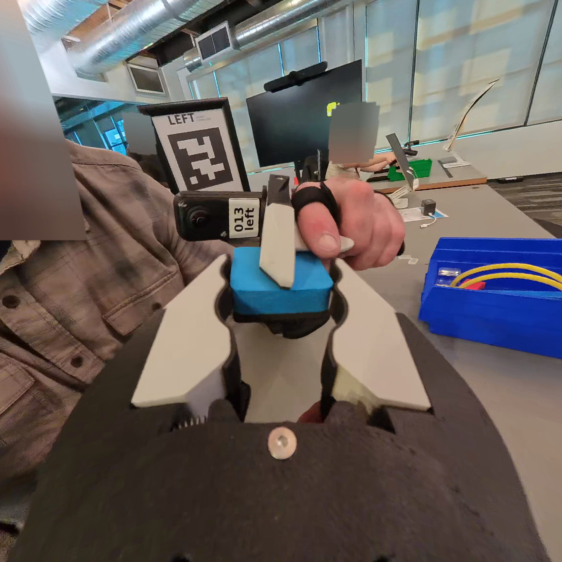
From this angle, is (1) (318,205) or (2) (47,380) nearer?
(1) (318,205)

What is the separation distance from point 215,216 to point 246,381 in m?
0.28

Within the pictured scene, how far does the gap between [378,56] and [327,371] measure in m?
5.36

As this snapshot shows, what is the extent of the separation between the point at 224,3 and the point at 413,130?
11.360 ft

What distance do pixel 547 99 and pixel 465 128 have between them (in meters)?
0.91

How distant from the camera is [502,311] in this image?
1.063 feet

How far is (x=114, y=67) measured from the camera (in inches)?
147.69

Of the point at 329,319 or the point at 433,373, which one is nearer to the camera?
the point at 433,373

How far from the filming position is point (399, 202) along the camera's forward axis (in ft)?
4.53

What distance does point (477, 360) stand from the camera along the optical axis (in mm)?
346

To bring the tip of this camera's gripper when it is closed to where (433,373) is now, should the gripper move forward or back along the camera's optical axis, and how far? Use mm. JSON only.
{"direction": "back", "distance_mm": 84}

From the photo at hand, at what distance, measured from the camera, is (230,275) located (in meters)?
0.12

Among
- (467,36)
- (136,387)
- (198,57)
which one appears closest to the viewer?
(136,387)

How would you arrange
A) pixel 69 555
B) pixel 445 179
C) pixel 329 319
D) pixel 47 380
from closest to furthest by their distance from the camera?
1. pixel 69 555
2. pixel 47 380
3. pixel 329 319
4. pixel 445 179

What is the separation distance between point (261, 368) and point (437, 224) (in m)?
0.98

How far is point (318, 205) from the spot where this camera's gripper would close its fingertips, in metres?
0.04

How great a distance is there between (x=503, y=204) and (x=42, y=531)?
1507 mm

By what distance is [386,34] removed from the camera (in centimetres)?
359.0

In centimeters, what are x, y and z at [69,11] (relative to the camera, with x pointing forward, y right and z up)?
(257.5, -230.6, 294.2)

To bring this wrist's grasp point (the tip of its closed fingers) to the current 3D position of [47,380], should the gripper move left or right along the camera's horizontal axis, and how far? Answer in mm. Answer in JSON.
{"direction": "left", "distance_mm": 245}

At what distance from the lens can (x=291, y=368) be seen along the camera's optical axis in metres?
0.40

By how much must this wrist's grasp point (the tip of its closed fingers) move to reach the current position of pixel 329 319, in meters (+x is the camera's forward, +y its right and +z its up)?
(0.334, 0.100, -0.095)

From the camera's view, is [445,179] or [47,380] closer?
[47,380]

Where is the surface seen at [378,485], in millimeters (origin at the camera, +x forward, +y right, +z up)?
(44, 18, -38)

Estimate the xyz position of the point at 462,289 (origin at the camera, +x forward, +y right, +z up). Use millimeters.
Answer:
(335, 257, -13)

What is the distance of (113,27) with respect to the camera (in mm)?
3059

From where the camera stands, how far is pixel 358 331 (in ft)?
0.27
